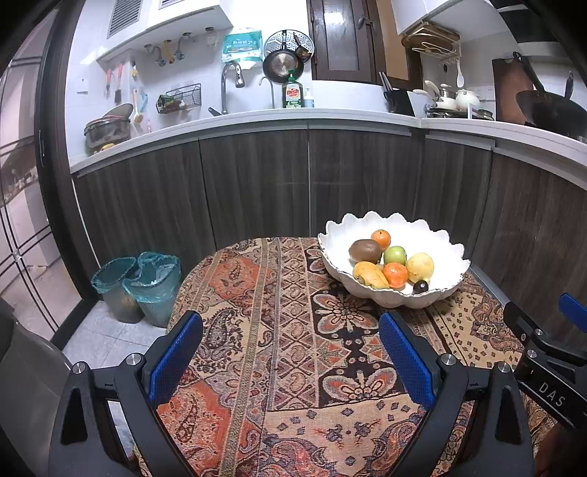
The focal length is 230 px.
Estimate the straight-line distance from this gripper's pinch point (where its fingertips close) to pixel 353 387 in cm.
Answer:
16.5

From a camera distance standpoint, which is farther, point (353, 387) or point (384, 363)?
point (384, 363)

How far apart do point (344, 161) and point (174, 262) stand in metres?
0.83

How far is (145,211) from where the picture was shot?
2.780 ft

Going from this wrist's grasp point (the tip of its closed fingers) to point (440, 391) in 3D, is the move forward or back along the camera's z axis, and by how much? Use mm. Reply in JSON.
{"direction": "back", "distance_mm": 80}

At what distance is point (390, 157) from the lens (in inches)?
28.91

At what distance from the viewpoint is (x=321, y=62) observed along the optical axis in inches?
39.83

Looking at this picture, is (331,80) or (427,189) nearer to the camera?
(427,189)

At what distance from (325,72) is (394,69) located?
0.49 m

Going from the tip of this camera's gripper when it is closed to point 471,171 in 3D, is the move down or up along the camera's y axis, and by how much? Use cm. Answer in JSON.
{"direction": "up", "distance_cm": 24.9}

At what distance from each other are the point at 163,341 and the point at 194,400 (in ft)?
0.61

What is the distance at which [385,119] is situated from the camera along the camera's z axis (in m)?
0.65

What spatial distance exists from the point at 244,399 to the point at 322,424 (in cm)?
8.8

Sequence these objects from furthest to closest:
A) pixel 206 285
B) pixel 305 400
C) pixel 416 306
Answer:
pixel 206 285 → pixel 416 306 → pixel 305 400

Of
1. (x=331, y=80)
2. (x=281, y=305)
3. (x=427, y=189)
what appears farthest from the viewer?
(x=331, y=80)

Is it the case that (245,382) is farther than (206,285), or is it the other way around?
(206,285)

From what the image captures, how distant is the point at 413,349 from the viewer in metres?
0.07

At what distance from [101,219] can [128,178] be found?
32.5cm

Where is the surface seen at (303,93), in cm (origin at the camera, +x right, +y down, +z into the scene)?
(7.1, -85.5, 102.6)

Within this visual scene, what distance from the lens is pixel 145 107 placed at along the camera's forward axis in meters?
1.03

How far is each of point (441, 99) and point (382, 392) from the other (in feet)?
4.74

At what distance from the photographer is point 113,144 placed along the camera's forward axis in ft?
2.68

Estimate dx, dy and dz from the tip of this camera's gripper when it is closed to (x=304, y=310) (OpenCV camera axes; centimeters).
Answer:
(2.1, 5.8, 20.4)

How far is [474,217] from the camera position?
0.47 metres

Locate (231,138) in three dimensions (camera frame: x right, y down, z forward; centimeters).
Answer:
(-21.0, -39.5, 71.3)

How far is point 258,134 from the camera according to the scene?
70.9cm

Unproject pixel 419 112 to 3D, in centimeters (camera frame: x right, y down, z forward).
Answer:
(78.1, -82.8, 101.8)
